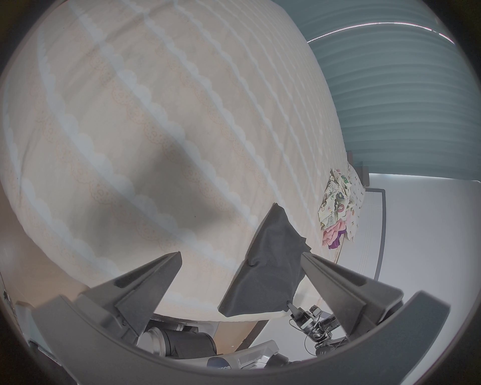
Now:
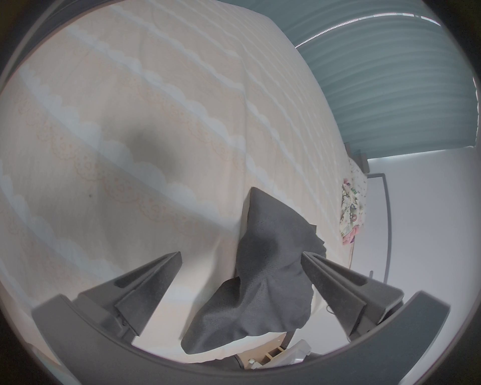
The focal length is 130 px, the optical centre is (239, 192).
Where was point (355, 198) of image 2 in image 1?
[345, 188]
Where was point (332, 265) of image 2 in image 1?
on the gripper
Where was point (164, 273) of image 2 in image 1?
on the gripper
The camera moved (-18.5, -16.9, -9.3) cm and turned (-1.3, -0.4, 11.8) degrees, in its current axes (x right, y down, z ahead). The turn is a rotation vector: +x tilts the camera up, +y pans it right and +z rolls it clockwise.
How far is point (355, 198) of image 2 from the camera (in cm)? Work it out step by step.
Match in image 1: (345, 188)
Lens distortion: too large to triangulate
Depth by eye: about 59.2 cm
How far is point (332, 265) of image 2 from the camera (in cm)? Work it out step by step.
Match in image 1: it moves with the camera, so can't triangulate
Depth by eye: about 6.2 cm
